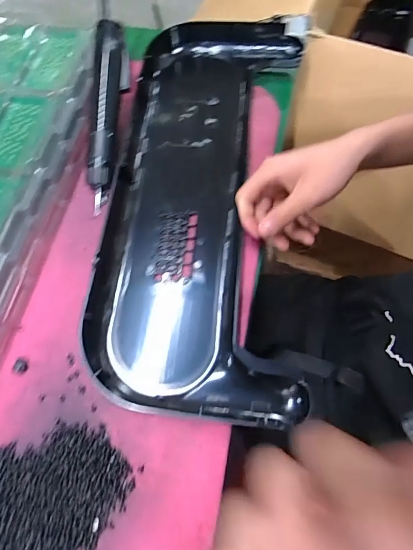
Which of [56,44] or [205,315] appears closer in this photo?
[205,315]

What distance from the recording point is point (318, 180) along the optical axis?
1.160 feet

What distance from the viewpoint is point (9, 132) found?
0.414m

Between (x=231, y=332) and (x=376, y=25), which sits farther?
(x=376, y=25)

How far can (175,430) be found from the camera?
0.361 meters

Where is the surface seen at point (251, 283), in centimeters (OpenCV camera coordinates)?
(4.6, 0.8, 40.3)

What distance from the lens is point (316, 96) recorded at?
0.538m

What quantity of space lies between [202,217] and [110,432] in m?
0.235

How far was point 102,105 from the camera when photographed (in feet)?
1.397

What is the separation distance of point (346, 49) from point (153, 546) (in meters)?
0.596

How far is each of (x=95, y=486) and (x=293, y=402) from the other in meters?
0.182

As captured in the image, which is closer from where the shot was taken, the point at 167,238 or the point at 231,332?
the point at 231,332

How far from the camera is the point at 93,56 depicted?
1.422ft

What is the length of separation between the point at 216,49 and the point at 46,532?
22.58 inches

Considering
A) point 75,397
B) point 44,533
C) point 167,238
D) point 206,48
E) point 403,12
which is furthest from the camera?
point 403,12

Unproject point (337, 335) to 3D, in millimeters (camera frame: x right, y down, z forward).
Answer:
(187, 85, 569)

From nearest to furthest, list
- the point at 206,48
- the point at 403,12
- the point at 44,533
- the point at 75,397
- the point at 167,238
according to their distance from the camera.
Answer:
the point at 44,533
the point at 75,397
the point at 167,238
the point at 206,48
the point at 403,12

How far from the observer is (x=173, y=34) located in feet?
1.615

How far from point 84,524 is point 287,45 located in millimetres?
587

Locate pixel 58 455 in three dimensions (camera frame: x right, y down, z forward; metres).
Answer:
(-0.129, 0.156, 0.340)

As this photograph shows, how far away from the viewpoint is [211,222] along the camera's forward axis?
42.6 cm

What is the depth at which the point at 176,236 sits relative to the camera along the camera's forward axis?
42.3 cm

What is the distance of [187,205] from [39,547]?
338mm
